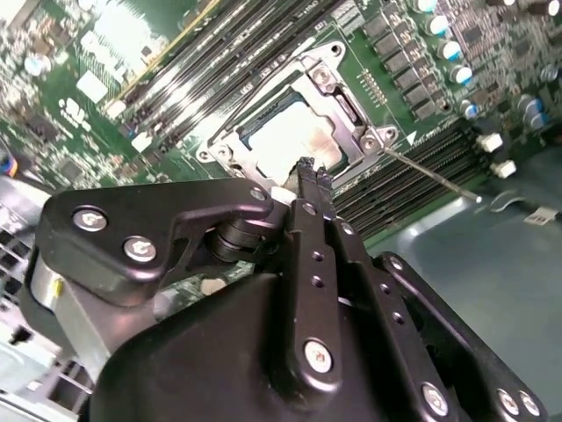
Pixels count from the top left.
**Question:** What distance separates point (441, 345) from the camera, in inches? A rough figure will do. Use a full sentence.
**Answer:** Measured from the camera, point (441, 345) is 4 in away.

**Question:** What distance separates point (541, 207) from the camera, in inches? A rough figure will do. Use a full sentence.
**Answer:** Measured from the camera, point (541, 207) is 7 in away.

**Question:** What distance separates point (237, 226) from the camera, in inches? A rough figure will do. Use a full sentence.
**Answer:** Measured from the camera, point (237, 226) is 4 in away.

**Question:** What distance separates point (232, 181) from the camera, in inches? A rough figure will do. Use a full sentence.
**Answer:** Measured from the camera, point (232, 181) is 4 in away.

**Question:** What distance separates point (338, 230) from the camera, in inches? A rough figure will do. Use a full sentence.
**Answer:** Measured from the camera, point (338, 230) is 5 in away.

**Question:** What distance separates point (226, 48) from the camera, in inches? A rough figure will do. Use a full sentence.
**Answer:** Measured from the camera, point (226, 48) is 7 in away.

